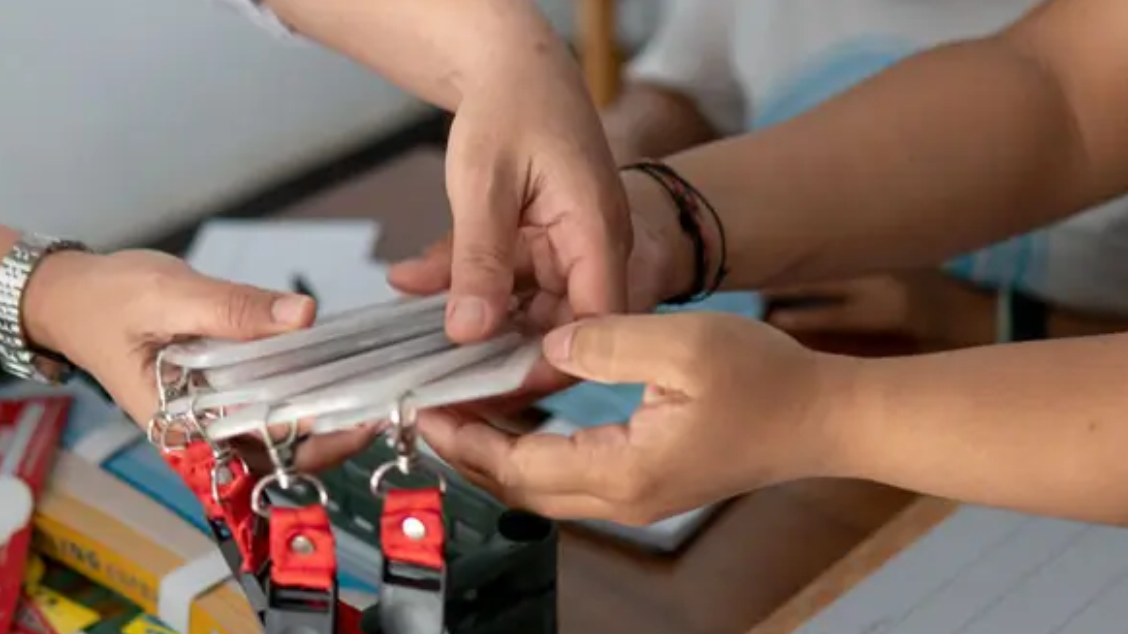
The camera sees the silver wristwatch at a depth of 84.0 centimeters.
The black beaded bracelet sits 94.4 centimeters from the camera.
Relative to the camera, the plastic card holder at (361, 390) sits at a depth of 75.1 centimeters.
